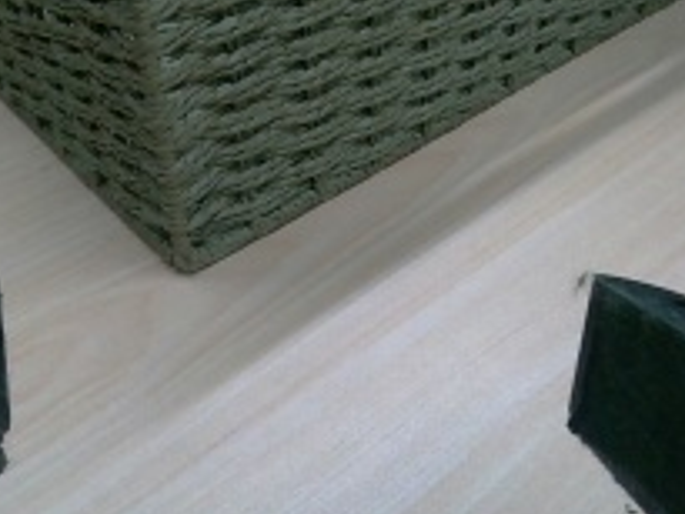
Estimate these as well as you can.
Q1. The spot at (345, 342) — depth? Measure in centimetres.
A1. 22.7

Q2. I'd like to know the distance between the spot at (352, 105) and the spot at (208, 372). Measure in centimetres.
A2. 10.7

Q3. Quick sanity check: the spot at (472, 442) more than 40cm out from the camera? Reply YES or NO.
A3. NO.

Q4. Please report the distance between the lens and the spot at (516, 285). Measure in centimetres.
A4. 24.7

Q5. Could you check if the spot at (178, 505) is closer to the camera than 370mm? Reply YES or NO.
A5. YES.

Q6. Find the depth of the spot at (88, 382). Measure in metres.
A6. 0.212

